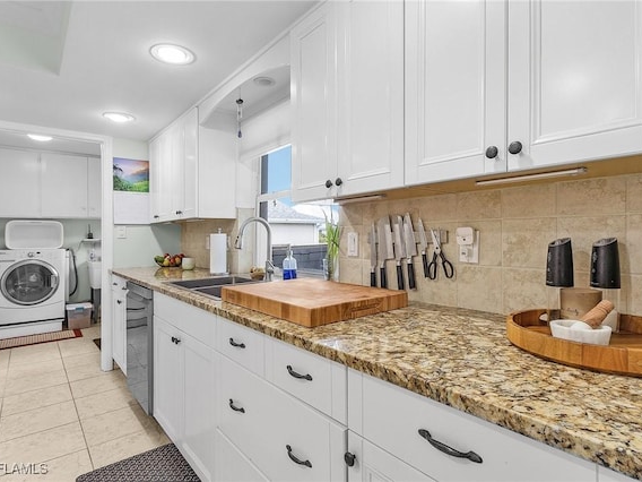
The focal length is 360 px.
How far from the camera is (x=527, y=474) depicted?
58 cm

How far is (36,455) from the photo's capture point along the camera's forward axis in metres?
2.05

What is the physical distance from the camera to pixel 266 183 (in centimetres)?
287

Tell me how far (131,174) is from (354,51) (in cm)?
300

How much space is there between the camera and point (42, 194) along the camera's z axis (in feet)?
15.3

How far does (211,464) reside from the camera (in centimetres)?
159

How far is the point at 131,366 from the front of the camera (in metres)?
2.58

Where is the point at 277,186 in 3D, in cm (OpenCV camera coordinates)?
(-32, -41, 271)

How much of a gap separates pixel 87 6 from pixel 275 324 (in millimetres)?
1578

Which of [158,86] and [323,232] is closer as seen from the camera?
[323,232]

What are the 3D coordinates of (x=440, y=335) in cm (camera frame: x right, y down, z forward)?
(34, 27, 102)

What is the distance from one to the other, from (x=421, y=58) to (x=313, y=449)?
119 cm

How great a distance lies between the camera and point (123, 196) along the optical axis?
3.57m

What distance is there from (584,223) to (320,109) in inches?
40.7

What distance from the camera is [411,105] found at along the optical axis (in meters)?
1.16

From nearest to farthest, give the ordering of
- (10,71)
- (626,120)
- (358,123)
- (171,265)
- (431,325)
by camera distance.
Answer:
1. (626,120)
2. (431,325)
3. (358,123)
4. (10,71)
5. (171,265)

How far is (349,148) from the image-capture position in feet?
4.54

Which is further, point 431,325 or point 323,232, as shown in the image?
point 323,232

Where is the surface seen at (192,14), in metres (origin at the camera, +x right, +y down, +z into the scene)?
(-0.56, -1.00, 1.62)

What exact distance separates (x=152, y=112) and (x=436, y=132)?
253cm

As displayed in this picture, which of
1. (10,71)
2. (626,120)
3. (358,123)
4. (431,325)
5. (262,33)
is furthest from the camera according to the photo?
(10,71)

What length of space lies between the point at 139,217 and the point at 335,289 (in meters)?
2.84

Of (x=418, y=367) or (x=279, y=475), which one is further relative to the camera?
(x=279, y=475)
